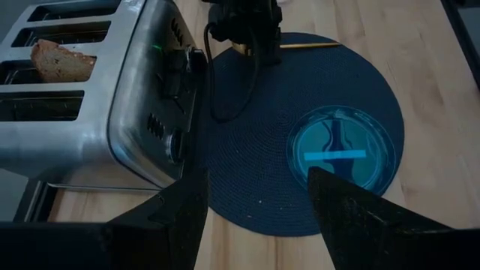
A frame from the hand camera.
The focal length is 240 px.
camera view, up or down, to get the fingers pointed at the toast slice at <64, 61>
up

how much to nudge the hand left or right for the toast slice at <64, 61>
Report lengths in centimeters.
22.2 centimeters to the left

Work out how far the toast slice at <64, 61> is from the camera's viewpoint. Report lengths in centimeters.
~28.7 centimeters

